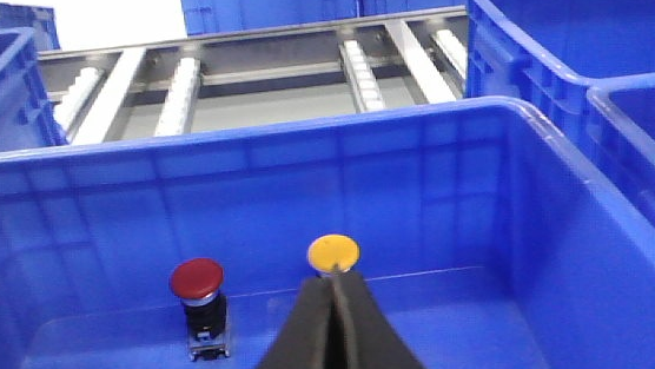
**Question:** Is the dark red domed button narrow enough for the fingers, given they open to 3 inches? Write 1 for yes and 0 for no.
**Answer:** 1

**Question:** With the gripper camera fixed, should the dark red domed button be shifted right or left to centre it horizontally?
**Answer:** Right

